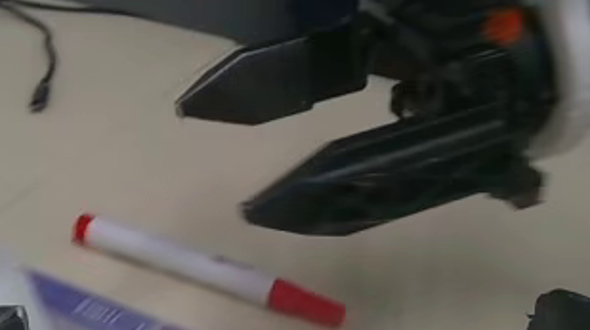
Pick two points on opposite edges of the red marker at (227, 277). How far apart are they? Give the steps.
Actual size ~ 12.7 cm
Edges: (76, 225), (345, 318)
Size in the image = sqrt((345 - 76)**2 + (318 - 225)**2) = 285 px
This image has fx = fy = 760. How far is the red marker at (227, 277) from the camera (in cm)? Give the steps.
Distance = focal length * actual size / size in the image = 760 * 12.7 / 285 = 33.9 cm
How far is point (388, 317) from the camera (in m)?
0.319
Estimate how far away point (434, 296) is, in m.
0.335
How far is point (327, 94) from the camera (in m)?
0.268
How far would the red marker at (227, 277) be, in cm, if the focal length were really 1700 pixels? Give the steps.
Distance = focal length * actual size / size in the image = 1700 * 12.7 / 285 = 75.8 cm
